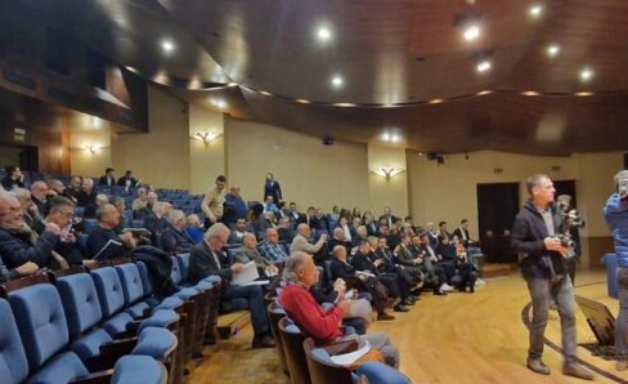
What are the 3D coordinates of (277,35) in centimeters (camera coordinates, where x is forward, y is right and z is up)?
(688, -46, 198)

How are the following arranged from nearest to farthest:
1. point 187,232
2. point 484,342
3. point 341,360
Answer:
point 341,360, point 484,342, point 187,232

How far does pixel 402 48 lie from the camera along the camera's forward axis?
6915 millimetres

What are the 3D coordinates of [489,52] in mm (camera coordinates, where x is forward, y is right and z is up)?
(7137, 2349, 1858)

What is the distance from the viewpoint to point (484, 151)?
526 inches

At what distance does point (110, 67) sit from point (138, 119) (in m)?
1.48

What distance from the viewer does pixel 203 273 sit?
13.4 feet

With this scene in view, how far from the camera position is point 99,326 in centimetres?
234

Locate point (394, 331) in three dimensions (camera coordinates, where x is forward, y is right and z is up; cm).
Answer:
(489, 75, -130)

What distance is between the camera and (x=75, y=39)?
10813 mm

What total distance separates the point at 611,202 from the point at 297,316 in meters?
2.22

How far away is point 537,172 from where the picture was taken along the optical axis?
1279cm

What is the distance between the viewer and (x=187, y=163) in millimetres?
13336

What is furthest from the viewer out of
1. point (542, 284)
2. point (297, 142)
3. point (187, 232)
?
point (297, 142)

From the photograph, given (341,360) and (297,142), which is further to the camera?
(297,142)

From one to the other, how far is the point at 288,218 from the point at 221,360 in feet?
18.7

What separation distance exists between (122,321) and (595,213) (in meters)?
12.5

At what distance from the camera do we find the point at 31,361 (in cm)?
143

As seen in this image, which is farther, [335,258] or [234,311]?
[335,258]

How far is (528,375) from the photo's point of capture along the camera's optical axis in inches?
124

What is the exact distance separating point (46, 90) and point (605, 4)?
30.2 ft

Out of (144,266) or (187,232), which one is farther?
(187,232)

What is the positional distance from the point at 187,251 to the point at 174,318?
305 cm
